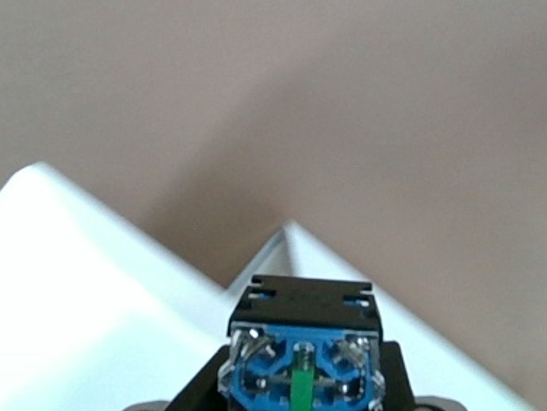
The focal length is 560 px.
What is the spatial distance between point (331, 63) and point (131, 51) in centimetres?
17.3

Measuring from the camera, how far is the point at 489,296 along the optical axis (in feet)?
1.878

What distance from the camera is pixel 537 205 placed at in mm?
543

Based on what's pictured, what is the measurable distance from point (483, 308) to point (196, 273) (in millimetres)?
297

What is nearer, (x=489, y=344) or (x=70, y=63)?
(x=70, y=63)

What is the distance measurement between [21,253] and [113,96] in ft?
0.789

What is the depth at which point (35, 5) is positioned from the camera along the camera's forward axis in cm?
47.5

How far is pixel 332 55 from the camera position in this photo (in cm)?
49.3

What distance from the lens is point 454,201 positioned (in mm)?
539

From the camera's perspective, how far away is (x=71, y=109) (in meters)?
0.502

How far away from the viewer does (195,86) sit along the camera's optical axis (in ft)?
1.637

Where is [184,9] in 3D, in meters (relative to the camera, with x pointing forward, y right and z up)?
(0.479, -0.075, 0.167)

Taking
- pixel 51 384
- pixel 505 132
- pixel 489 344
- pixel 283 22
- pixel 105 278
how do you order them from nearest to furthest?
pixel 105 278
pixel 51 384
pixel 283 22
pixel 505 132
pixel 489 344

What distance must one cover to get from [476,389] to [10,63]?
0.529m

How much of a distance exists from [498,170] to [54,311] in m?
0.413

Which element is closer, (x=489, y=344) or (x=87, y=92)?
(x=87, y=92)

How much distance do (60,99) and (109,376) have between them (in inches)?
11.35

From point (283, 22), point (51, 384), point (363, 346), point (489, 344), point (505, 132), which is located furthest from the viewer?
point (489, 344)

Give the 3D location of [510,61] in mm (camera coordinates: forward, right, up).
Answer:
(498, 222, 135)

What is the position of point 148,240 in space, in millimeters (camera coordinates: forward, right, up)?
(540, -114, -31)

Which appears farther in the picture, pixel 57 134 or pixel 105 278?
pixel 57 134

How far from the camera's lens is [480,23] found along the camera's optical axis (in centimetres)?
48.7

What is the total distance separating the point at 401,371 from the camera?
0.458 ft
